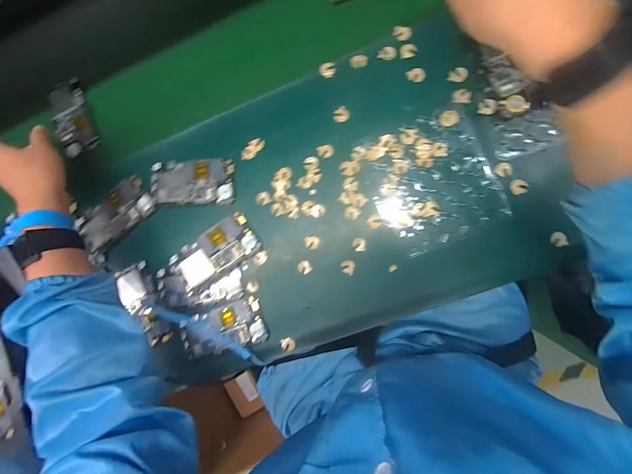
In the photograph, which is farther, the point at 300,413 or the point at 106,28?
the point at 106,28

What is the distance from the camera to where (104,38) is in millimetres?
647

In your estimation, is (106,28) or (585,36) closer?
(585,36)

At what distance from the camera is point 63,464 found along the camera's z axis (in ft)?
0.84

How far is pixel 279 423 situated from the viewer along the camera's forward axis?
21.70 inches

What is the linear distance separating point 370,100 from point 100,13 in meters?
0.65

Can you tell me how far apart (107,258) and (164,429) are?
0.27 meters

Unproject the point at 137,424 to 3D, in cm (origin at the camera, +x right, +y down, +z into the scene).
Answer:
(-17.8, 18.7, 29.4)

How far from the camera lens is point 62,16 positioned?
1.996 ft

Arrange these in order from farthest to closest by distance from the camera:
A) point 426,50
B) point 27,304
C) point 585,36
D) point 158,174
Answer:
point 158,174 → point 426,50 → point 27,304 → point 585,36

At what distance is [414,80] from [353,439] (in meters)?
0.42

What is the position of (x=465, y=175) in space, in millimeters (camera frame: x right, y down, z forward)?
(193, -79, 379)

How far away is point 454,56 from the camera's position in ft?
1.25

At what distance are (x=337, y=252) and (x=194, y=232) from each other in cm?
20.7

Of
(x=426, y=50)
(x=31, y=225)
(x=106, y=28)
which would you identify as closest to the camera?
(x=31, y=225)

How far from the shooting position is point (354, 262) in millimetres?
400

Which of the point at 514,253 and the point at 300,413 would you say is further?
the point at 300,413

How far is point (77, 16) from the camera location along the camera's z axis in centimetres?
62.0

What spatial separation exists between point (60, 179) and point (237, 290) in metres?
0.32

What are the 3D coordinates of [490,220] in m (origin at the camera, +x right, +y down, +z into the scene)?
(0.221, -0.021, 0.373)

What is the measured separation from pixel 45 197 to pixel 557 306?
0.87 meters

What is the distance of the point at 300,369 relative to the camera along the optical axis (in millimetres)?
544

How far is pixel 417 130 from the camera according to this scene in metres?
0.39
